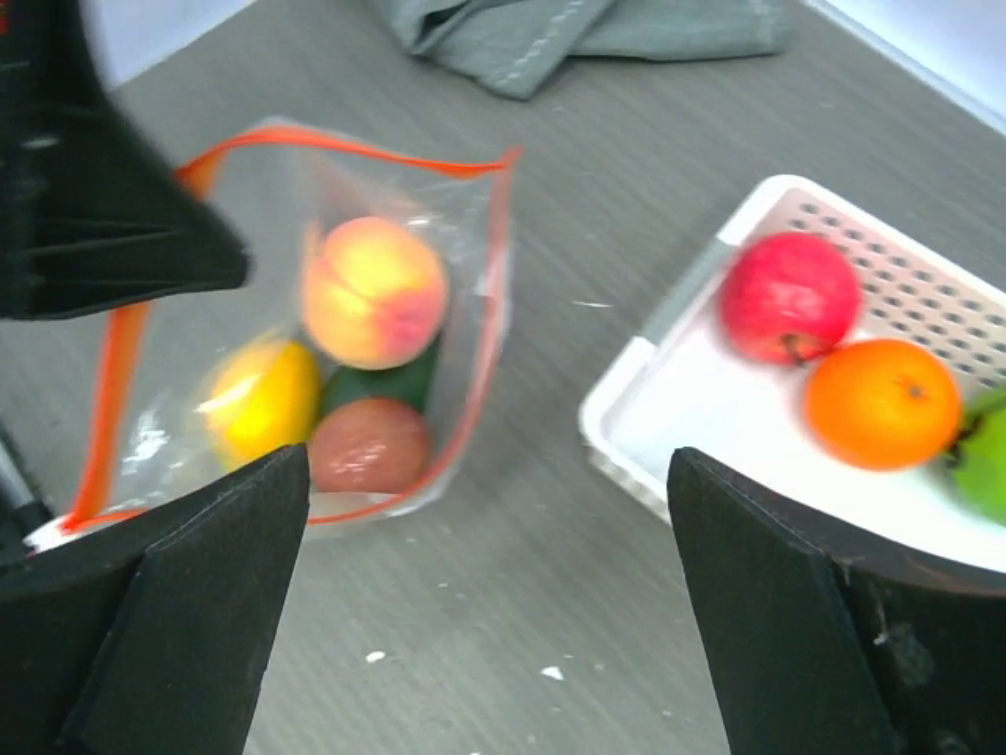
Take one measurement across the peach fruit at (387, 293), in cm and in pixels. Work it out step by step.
Actual span: about 7.6 cm
Edges: (302, 293), (447, 293)
Span in the image = 447 - 302 = 145 px
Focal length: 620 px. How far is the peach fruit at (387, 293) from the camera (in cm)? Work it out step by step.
Distance from the camera = focal length * actual span / span in the image = 620 * 7.6 / 145 = 32.5 cm
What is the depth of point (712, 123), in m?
0.48
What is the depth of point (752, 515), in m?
0.10
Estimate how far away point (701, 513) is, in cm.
12.4
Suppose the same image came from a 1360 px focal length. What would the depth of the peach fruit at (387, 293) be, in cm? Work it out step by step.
Distance from the camera = focal length * actual span / span in the image = 1360 * 7.6 / 145 = 71.3 cm
